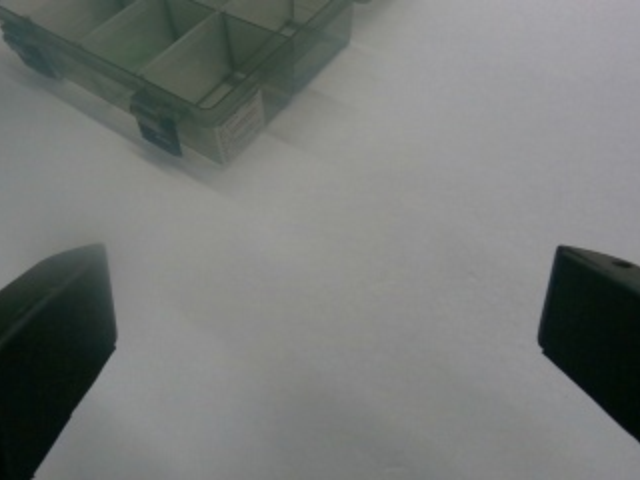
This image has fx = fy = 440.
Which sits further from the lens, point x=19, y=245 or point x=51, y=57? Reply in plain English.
Comparing how far point x=51, y=57 and point x=19, y=245 are from the camera, the farther is point x=51, y=57.
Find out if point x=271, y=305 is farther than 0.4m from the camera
No
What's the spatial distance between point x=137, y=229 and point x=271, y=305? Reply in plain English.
The real-world distance between point x=137, y=229 and point x=271, y=305 is approximately 0.081m.
